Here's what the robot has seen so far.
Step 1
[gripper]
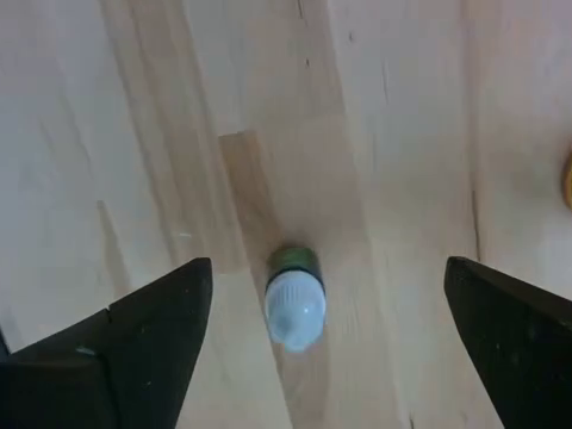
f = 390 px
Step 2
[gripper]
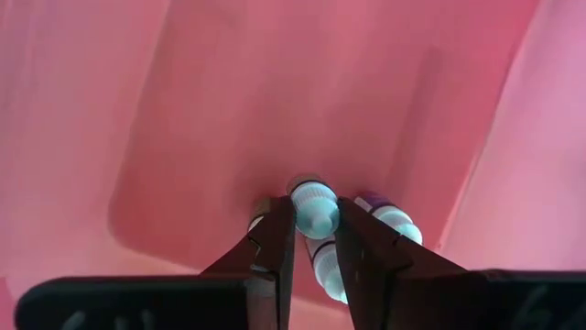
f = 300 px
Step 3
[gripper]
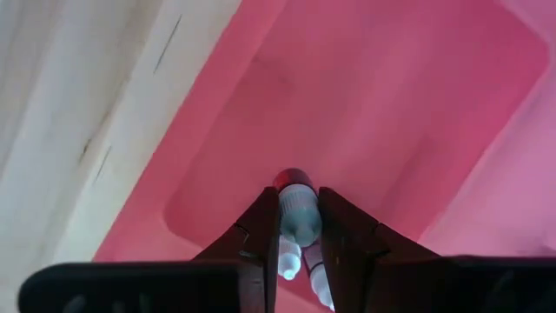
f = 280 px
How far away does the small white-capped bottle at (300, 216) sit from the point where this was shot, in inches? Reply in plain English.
About 3.7 in.
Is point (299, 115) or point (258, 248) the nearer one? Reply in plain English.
Going with point (258, 248).
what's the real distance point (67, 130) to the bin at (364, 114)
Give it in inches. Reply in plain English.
My estimate is 7.1 in.
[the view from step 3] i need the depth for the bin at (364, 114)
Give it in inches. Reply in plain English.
Its depth is about 7.0 in.
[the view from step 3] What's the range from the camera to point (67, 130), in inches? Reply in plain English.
Roughly 6.5 in from the viewpoint.
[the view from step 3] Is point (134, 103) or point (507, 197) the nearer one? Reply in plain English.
It's point (134, 103).
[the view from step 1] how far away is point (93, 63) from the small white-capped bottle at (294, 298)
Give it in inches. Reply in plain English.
Close to 3.8 in.
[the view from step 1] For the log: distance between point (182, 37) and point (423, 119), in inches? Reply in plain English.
Around 3.2 in, point to point.
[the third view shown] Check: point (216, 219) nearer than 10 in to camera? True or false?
True.
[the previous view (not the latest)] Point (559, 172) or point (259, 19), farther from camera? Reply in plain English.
Point (559, 172) is the farther one.
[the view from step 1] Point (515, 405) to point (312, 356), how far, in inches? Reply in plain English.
It comes to 3.2 in.
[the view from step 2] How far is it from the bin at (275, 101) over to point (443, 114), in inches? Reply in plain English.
Roughly 3.4 in.
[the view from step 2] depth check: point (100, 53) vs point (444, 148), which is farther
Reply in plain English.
Point (444, 148) is the farther one.
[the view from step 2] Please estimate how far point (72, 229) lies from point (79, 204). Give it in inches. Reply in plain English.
~0.5 in
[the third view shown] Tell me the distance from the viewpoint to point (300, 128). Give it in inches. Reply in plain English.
Depth: 7.0 in.
